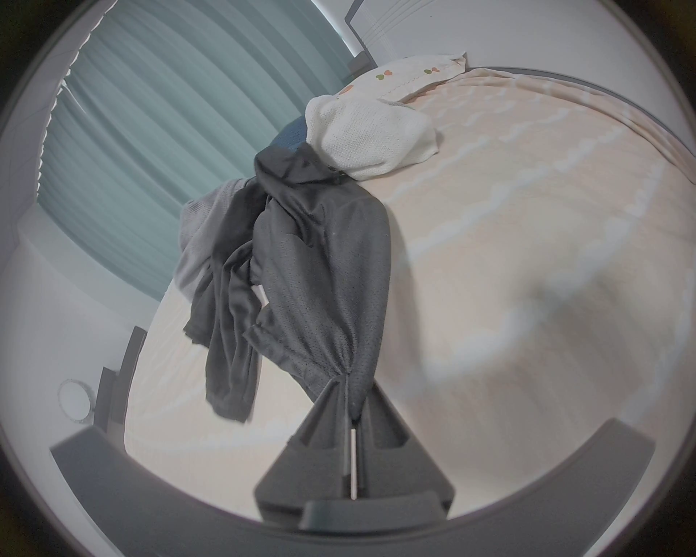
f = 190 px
Q1. the depth at the point at 501,334 (millimeters)? A rough figure will do.
A1. Around 73 mm.

Q2. the depth at the point at 423,119 (millimeters)? A rough figure will do.
A2. Around 164 mm.

Q3. the depth at the point at 415,136 (millimeters)? A rough figure will do.
A3. Around 164 mm.

Q4. the depth at the point at 422,363 (millimeters)? A rough figure will do.
A4. Around 88 mm.

Q5. the depth at the point at 450,382 (millimeters)? A rough figure will do.
A5. Around 76 mm.

